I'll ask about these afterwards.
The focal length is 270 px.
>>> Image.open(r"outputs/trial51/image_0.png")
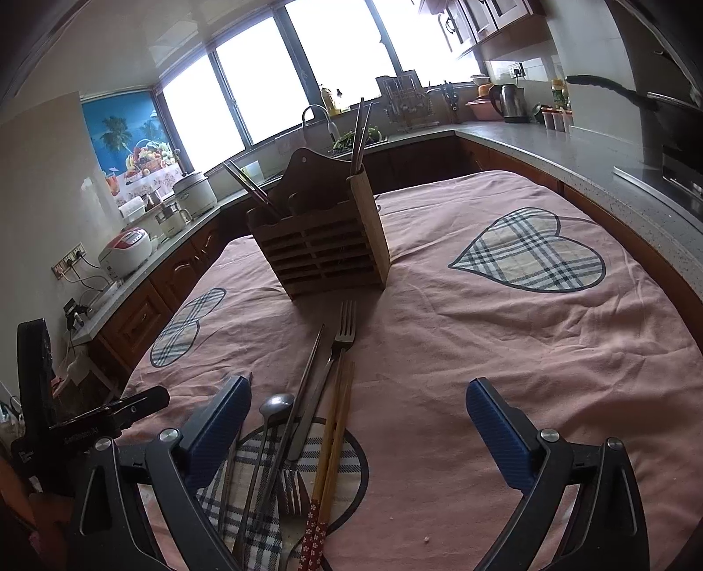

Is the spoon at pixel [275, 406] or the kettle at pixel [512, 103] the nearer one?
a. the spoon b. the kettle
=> a
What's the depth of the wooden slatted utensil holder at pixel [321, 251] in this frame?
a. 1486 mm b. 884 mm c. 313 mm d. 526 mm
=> c
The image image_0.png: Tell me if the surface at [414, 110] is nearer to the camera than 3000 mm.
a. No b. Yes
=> b
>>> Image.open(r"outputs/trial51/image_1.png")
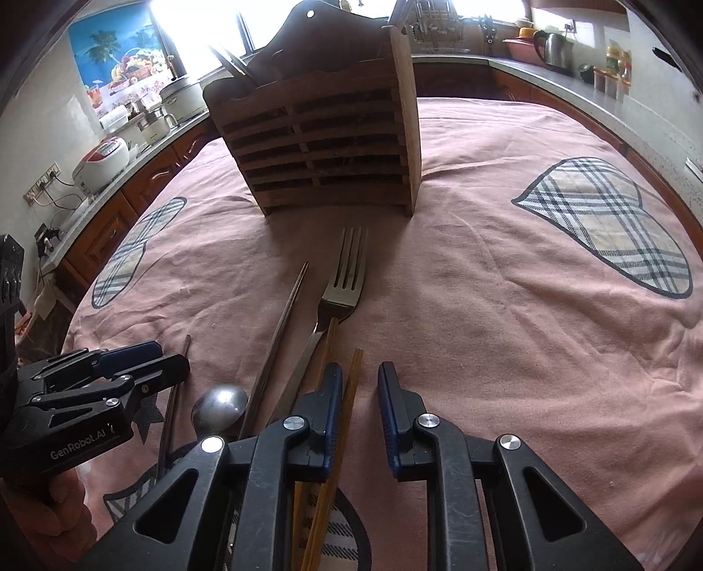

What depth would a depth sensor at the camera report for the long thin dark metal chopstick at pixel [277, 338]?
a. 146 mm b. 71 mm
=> a
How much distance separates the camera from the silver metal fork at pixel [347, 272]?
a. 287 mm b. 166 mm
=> b
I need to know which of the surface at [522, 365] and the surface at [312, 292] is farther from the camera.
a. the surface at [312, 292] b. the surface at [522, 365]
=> a
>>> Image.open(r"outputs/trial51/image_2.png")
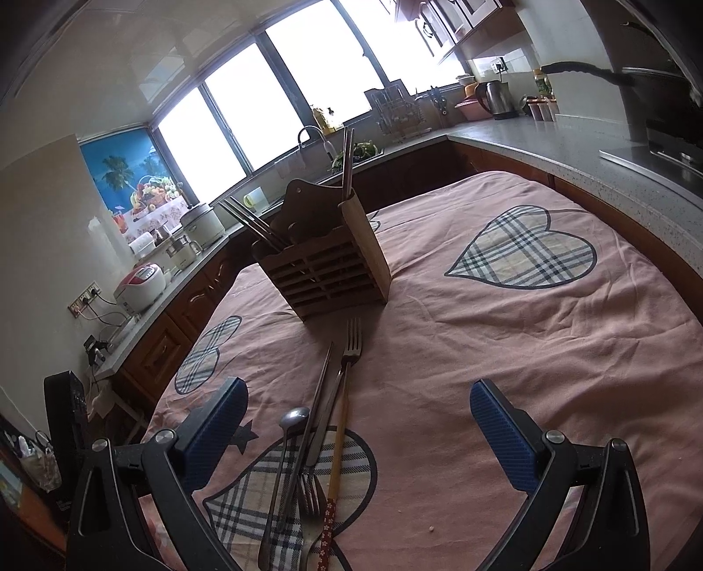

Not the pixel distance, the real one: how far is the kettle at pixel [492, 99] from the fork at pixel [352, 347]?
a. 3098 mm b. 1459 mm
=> b
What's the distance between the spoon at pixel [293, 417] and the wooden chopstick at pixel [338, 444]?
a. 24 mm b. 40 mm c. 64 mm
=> c
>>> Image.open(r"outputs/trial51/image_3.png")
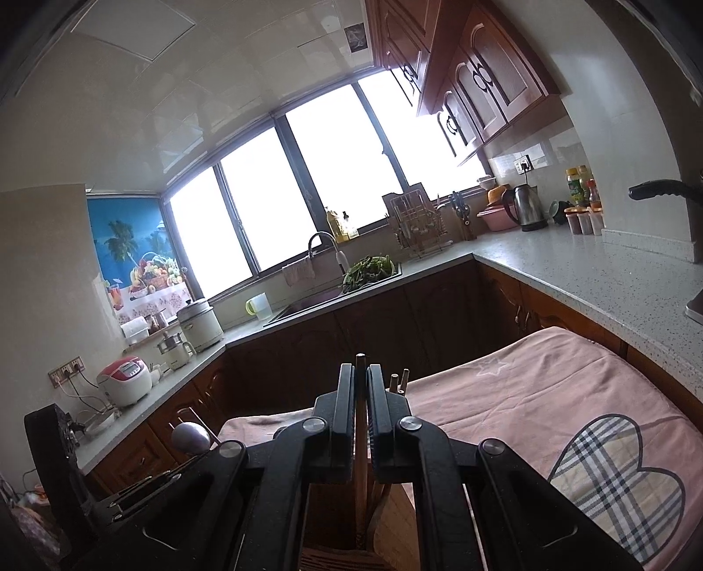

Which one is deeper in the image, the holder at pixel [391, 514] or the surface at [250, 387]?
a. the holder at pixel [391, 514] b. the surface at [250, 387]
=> b
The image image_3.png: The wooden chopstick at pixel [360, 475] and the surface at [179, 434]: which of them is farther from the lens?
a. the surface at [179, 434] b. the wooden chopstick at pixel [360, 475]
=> a
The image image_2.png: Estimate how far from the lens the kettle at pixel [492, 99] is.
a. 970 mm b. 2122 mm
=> a
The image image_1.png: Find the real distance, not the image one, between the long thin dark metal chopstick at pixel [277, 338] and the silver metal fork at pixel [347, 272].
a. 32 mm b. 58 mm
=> b
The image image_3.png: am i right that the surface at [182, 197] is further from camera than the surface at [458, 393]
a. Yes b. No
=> a
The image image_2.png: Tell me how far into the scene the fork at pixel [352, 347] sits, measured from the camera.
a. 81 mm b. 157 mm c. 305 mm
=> c
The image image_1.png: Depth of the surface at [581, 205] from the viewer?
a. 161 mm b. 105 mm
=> a
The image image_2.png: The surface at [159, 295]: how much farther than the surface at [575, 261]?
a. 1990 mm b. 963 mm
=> b
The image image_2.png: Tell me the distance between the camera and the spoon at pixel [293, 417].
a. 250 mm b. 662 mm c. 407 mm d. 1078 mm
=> a
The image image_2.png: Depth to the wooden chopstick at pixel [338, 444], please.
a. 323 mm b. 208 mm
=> b
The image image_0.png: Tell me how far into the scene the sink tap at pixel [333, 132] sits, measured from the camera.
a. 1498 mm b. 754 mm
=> a
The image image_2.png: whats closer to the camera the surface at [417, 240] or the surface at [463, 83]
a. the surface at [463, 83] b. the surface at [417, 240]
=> b
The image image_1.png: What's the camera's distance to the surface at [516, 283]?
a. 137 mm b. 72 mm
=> a
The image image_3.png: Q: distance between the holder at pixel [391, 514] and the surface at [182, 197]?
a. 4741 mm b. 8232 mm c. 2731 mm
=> c
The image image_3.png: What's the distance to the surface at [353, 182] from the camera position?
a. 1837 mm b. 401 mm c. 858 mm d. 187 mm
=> a
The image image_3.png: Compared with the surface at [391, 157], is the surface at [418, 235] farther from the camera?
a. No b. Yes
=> a
